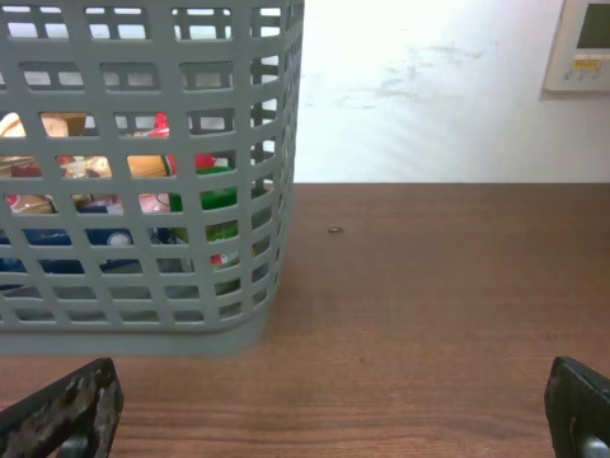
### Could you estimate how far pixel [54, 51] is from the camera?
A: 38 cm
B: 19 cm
B: 19 cm

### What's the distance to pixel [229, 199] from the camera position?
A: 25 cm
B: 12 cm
A: 25 cm

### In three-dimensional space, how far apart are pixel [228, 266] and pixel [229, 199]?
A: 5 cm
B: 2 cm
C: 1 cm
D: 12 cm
A: 5 cm

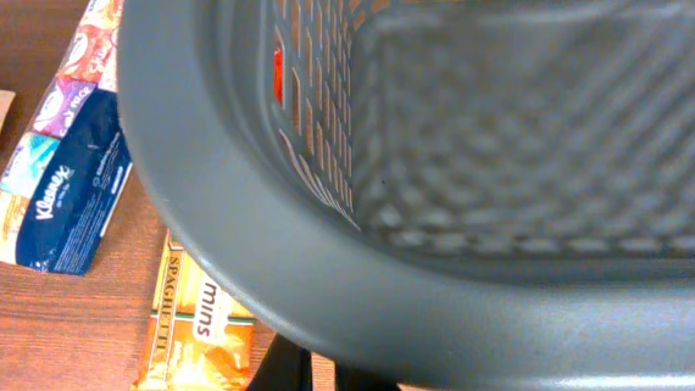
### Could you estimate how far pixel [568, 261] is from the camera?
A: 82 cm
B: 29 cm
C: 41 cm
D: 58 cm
B: 29 cm

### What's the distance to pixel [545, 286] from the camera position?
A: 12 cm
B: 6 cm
B: 6 cm

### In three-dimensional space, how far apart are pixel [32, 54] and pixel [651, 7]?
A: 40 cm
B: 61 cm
B: 61 cm

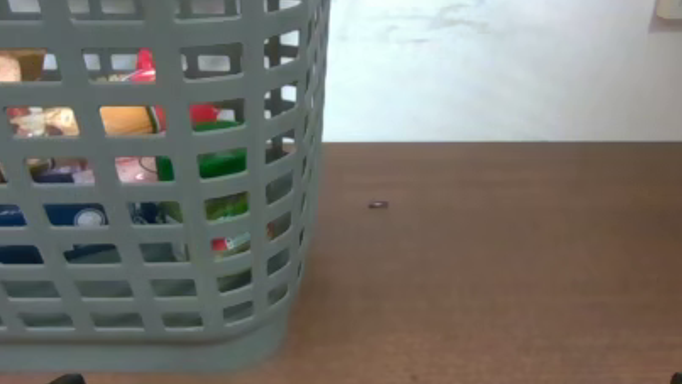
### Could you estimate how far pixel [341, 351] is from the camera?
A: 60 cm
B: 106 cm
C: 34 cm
C: 34 cm

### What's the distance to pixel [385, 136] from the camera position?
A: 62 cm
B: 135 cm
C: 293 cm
A: 62 cm

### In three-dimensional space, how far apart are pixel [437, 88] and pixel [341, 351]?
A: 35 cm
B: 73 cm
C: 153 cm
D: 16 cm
A: 35 cm

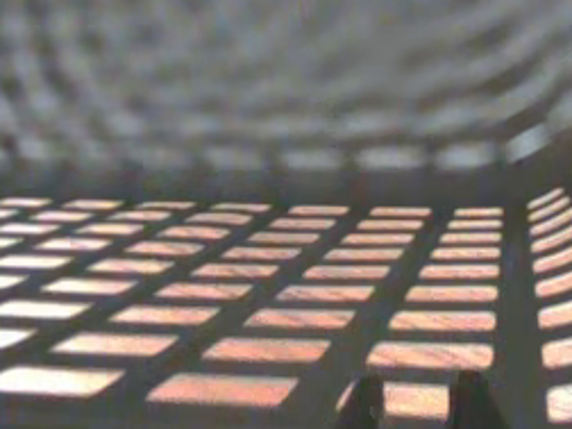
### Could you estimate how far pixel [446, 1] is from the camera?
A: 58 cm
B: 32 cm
B: 32 cm

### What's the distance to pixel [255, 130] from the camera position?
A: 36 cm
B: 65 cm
A: 36 cm

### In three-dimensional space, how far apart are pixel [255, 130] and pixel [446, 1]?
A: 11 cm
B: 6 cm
A: 11 cm

